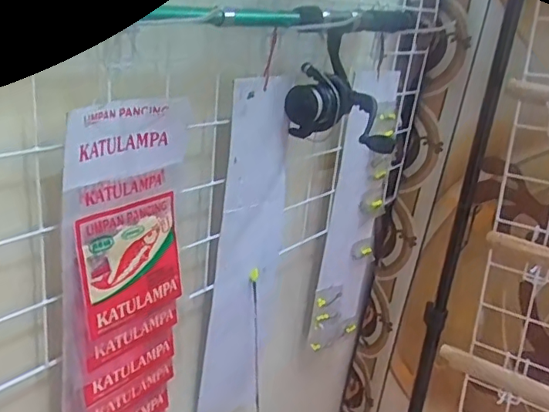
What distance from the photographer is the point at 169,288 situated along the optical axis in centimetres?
48.6

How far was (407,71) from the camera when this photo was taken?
0.805 metres

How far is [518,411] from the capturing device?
2.734 ft

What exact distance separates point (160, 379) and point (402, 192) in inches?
20.56

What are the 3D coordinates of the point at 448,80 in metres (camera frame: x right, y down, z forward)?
(0.261, -0.188, 0.821)

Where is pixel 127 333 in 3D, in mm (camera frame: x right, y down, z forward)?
(-124, 108, 462)

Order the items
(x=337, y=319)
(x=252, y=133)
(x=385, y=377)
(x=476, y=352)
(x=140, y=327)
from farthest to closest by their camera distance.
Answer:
(x=385, y=377) > (x=337, y=319) > (x=476, y=352) > (x=252, y=133) > (x=140, y=327)

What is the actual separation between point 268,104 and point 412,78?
342 mm

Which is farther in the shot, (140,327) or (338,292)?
(338,292)

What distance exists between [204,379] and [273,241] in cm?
18.0

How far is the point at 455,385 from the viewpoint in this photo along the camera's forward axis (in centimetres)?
90.6

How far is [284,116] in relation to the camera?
1.912 feet

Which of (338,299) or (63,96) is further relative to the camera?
(338,299)

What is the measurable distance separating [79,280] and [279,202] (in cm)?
25.8

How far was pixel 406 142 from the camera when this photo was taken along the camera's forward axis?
0.866 meters

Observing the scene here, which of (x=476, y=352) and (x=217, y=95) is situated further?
(x=476, y=352)

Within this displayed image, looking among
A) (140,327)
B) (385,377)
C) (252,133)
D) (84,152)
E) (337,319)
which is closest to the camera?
(84,152)

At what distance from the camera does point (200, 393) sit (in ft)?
2.105

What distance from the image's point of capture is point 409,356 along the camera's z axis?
928mm

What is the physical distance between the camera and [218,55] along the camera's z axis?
0.490m

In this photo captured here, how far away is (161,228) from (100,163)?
8.4 centimetres

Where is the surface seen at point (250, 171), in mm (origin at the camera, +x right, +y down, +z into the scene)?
(-25, -35, 559)

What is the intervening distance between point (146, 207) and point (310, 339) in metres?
0.437
